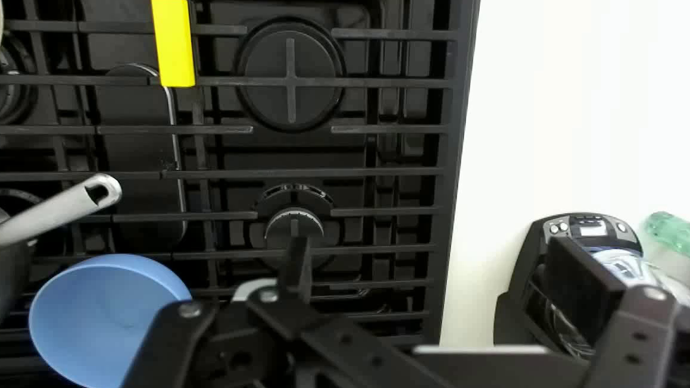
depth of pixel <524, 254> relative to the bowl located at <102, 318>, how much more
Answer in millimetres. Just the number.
83
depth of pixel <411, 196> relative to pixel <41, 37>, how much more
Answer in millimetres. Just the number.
118
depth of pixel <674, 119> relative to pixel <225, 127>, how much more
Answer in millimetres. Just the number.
93
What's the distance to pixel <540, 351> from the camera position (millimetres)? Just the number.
97
